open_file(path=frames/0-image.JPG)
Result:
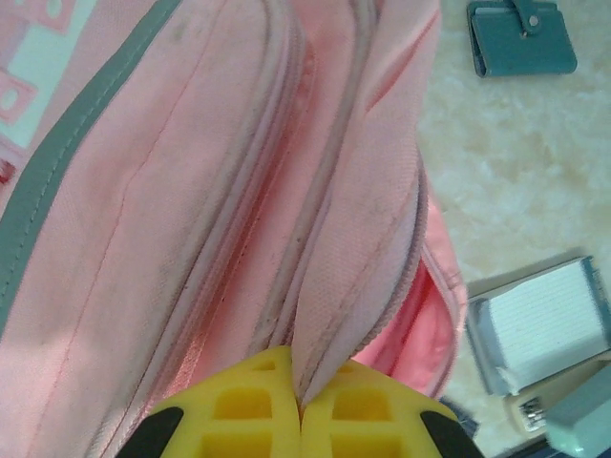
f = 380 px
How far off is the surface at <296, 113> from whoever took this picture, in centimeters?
10.3 centimeters.
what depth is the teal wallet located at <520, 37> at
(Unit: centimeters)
38.0 centimeters.
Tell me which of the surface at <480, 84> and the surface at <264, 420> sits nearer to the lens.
The surface at <264, 420>.
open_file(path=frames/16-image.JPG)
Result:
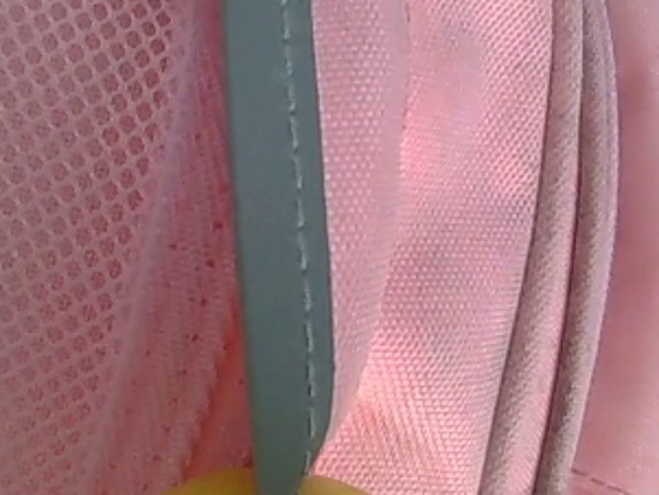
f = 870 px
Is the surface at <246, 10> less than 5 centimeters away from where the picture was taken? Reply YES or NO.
NO.
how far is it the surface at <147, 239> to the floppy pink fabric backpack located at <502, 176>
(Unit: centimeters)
4.9 centimeters.
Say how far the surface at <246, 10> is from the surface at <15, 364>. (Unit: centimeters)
5.6 centimeters.
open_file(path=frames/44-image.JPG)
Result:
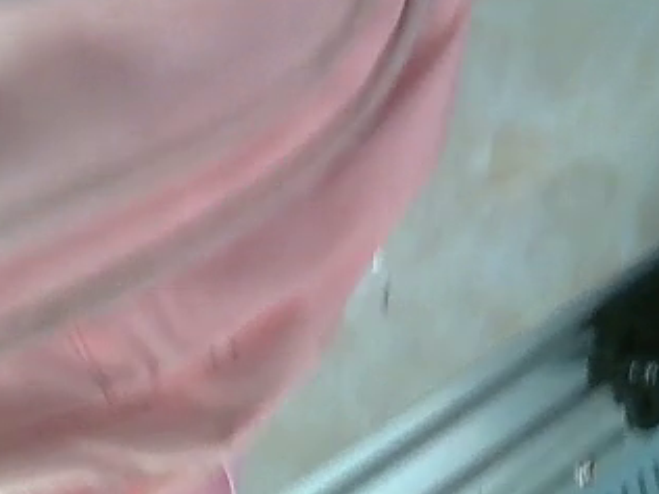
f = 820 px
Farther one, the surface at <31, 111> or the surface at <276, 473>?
The surface at <276, 473>.
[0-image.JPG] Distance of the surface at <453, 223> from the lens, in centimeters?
36.4 centimeters.
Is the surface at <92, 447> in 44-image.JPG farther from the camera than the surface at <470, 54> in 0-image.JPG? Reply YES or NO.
NO.
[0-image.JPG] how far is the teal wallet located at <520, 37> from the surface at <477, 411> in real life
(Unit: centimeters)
37.4 centimeters.
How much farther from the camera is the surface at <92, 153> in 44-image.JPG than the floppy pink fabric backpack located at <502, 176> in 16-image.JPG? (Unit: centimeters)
5.0 centimeters.
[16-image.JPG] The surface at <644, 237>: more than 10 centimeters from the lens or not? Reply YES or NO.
YES.
